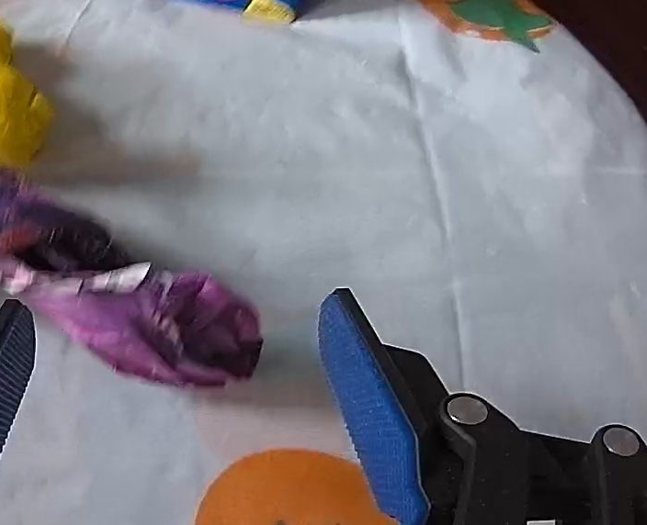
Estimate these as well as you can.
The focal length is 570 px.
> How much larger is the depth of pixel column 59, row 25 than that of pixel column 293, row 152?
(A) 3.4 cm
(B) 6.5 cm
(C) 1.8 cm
(A)
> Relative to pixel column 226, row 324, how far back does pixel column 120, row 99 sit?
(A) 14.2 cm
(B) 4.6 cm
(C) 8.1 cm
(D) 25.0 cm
(C)
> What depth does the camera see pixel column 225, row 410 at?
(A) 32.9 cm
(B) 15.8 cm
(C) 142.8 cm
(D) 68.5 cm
(B)
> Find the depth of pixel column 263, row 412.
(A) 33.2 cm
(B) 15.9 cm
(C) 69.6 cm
(B)
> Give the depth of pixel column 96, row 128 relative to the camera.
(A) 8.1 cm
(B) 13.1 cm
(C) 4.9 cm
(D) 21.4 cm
(D)
